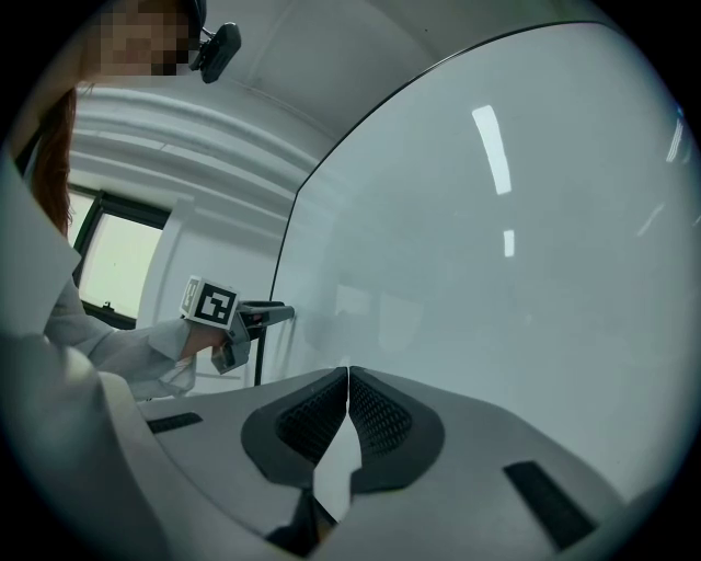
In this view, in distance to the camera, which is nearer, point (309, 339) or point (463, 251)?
point (463, 251)

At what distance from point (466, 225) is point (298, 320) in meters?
0.315

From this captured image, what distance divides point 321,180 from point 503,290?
0.527m

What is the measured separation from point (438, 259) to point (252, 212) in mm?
1340

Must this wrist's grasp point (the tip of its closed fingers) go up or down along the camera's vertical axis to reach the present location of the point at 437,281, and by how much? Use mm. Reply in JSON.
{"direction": "up", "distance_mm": 56}

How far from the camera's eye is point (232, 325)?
229 mm

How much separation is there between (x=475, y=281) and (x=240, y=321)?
312 millimetres

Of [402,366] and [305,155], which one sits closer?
[402,366]

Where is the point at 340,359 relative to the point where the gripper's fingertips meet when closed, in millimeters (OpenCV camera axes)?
(-6, 43, 95)

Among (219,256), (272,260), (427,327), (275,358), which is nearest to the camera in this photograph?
(427,327)

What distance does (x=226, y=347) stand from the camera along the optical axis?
236 mm

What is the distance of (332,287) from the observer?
0.839 feet

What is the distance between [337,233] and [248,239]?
1.066 m

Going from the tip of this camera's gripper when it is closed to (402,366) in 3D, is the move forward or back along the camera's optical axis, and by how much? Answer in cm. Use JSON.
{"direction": "forward", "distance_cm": 3.0}

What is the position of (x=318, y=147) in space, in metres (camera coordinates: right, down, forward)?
(-0.333, -1.425, 1.409)

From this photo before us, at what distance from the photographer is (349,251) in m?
0.243

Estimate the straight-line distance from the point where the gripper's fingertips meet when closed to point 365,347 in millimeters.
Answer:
75

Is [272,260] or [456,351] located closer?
[456,351]

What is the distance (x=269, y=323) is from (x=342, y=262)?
18.4 cm

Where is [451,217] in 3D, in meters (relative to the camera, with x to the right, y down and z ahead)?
(0.093, -0.062, 0.132)

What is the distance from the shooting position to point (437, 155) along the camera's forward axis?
0.507 ft

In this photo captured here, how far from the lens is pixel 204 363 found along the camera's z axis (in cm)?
77.2

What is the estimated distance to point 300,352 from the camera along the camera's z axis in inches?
11.37

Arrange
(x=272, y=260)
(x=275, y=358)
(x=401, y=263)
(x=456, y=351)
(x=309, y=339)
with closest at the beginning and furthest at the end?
(x=456, y=351)
(x=401, y=263)
(x=309, y=339)
(x=275, y=358)
(x=272, y=260)

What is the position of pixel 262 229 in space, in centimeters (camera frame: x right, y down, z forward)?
(-65.5, -41.3, 111.6)

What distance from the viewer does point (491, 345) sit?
0.089m

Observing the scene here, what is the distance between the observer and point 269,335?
1.510 ft
